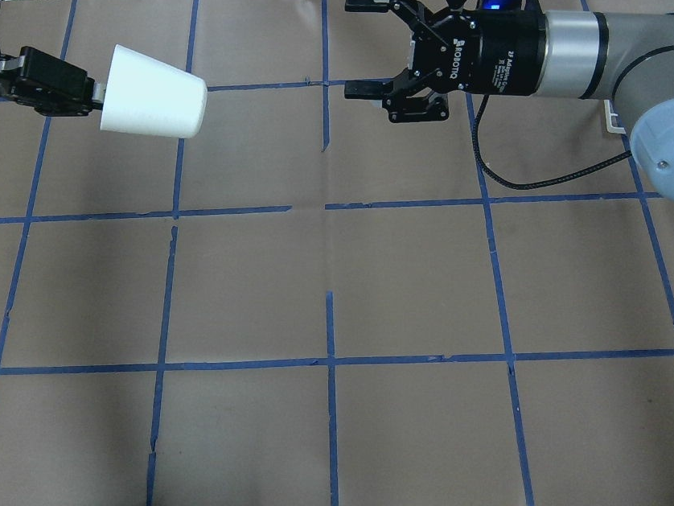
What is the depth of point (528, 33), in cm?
47.1
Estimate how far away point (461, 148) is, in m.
0.916
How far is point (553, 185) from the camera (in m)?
0.863
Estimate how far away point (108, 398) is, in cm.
77.8
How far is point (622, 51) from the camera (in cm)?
46.4
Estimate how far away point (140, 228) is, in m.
0.889
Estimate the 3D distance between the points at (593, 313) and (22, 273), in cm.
85.1
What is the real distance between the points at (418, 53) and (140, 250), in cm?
55.1
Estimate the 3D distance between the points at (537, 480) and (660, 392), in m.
0.206
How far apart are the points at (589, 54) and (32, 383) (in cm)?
80.2
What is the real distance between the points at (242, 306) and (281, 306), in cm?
5.8
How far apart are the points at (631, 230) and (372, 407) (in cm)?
46.8
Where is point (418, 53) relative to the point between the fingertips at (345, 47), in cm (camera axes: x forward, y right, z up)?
-1.6, 6.5, -1.0
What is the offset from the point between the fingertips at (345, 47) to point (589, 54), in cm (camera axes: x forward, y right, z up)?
-5.5, 20.1, -2.2
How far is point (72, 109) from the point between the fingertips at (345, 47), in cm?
27.4
